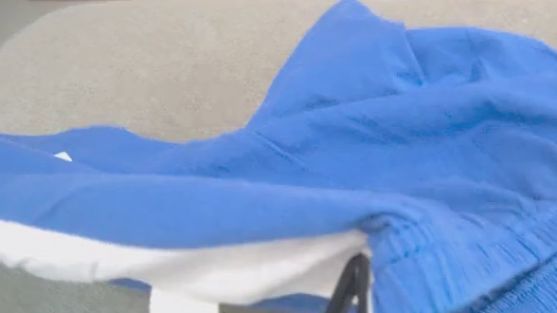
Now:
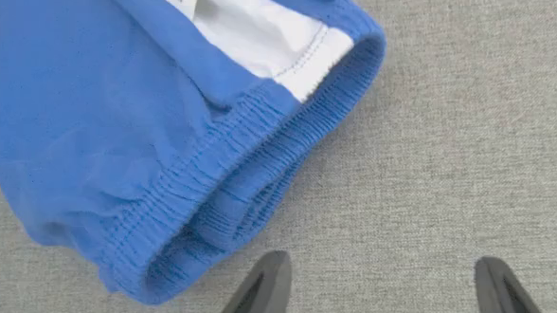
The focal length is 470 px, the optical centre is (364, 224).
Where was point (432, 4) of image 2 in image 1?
out of view
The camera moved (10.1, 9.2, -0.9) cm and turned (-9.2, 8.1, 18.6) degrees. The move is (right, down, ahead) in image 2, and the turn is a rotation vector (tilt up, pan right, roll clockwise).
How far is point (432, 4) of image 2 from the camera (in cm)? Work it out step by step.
In image 1: out of view, so can't triangulate
Estimated depth ≈ 19.4 cm
